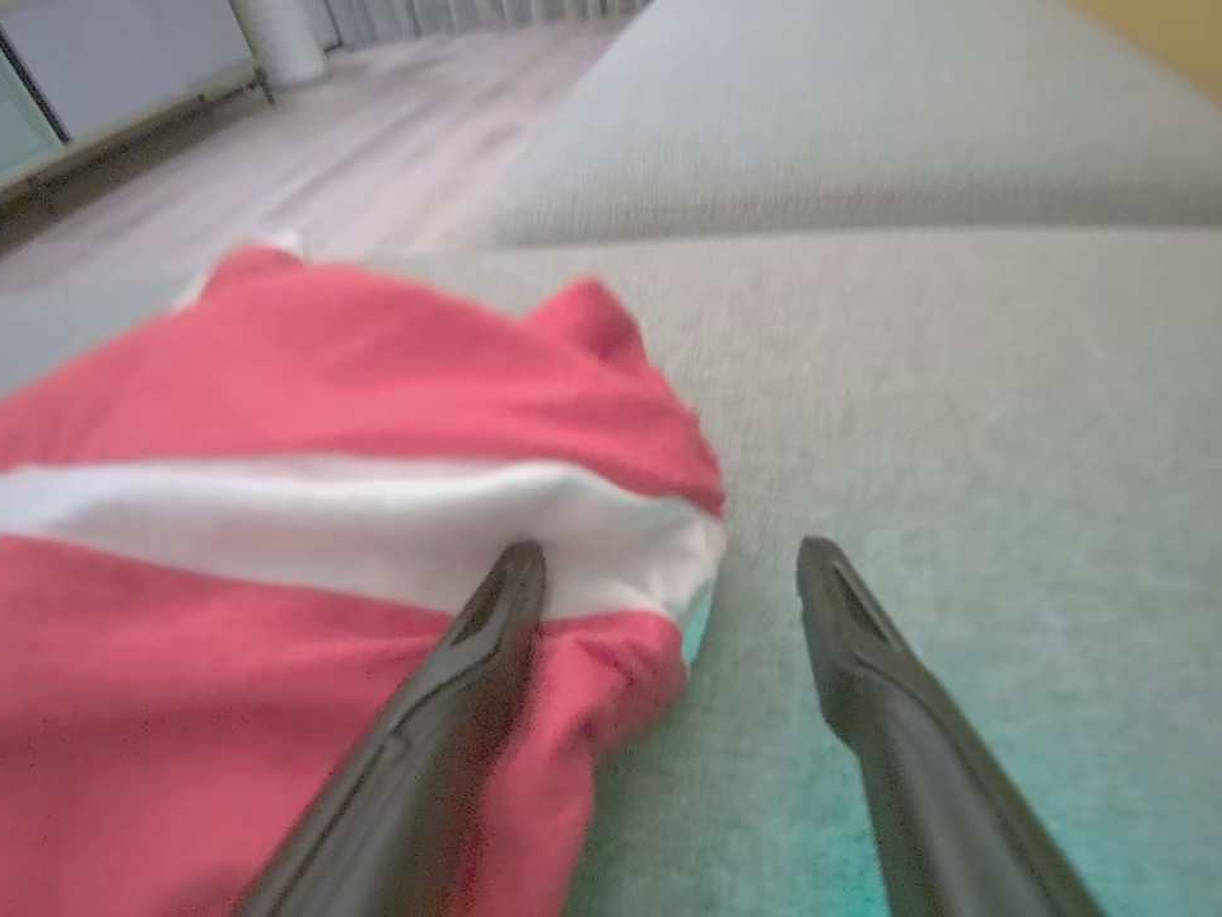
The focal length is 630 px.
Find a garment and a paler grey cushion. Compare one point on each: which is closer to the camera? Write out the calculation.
Garment: at (169, 558), depth ≈ 9.1 cm
Paler grey cushion: at (769, 116), depth ≈ 43.1 cm
Comparison: 9.1 < 43.1
Closer to the camera: garment
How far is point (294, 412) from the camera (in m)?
0.104
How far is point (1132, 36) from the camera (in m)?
0.593
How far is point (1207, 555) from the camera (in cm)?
12.4
